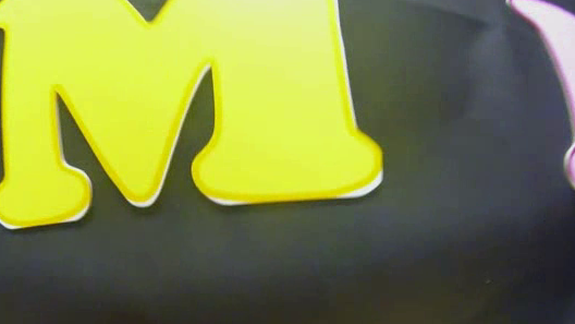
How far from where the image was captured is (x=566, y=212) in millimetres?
322

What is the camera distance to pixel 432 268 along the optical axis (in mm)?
300

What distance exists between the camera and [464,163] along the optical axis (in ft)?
0.979

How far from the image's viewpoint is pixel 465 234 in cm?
29.9

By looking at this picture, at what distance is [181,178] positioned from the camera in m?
0.272

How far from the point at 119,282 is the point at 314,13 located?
1.041 ft

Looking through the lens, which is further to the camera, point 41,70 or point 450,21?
point 450,21

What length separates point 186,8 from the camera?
277 millimetres

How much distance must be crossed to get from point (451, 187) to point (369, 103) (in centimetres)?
11.2

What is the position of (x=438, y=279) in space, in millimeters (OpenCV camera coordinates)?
(152, 122, 304)

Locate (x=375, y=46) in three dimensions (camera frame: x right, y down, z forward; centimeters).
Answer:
(7.6, -12.1, 29.1)

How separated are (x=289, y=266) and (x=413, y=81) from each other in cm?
21.7

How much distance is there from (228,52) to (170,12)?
74 millimetres

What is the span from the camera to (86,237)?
0.876 feet

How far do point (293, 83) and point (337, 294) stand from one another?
21.0 centimetres

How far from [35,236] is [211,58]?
9.59 inches

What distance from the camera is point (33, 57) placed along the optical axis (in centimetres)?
26.5

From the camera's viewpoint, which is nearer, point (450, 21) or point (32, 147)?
point (32, 147)

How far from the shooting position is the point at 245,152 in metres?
0.277

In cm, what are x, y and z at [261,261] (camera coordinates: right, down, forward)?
(-2.1, 9.3, 27.8)
